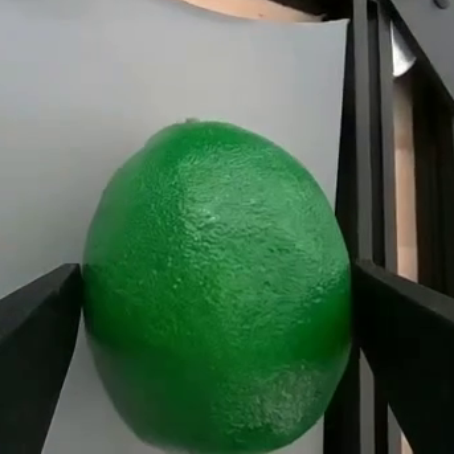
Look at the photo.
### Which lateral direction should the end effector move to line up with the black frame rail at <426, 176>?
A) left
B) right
B

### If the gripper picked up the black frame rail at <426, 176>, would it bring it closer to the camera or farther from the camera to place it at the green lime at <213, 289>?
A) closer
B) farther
A

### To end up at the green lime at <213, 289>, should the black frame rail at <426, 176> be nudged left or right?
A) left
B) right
A

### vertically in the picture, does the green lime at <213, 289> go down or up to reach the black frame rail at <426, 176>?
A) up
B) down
A

